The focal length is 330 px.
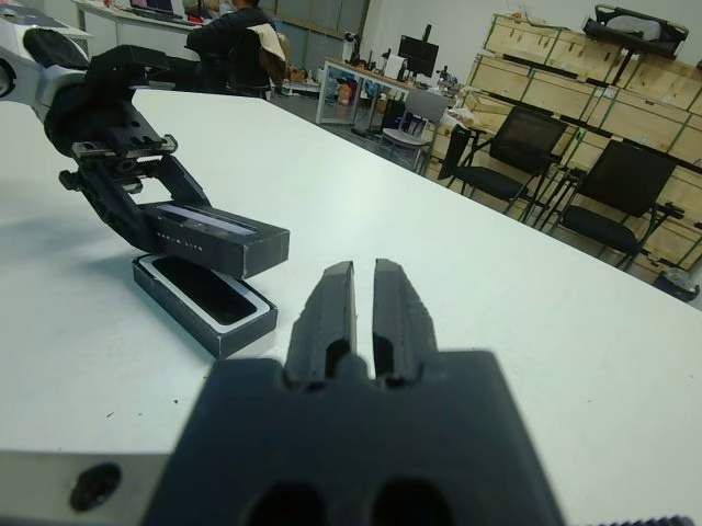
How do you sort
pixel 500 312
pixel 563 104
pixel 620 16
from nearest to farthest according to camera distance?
1. pixel 500 312
2. pixel 620 16
3. pixel 563 104

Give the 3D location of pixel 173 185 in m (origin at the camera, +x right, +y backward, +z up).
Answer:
(-0.160, -0.276, 0.081)

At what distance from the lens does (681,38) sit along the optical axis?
5.450 ft

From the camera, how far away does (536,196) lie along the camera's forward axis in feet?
7.374

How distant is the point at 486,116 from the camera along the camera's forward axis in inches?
102.04

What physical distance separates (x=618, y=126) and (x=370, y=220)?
2.354 metres

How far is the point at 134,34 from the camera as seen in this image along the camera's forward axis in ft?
8.487

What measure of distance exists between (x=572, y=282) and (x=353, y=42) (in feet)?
13.232

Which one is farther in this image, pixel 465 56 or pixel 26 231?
pixel 465 56

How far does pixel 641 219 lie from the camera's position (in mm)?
1942

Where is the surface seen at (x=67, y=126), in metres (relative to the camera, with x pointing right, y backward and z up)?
(-0.218, -0.235, 0.115)

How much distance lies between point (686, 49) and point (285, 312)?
2.788m

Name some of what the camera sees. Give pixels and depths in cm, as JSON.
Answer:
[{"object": "person", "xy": [221, 33], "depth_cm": 184.5}]

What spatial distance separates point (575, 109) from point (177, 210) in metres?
2.758

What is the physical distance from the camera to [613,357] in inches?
12.89

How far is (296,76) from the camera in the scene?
3.957 metres

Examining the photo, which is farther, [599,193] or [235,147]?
[599,193]

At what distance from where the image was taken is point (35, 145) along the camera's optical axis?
1.273ft
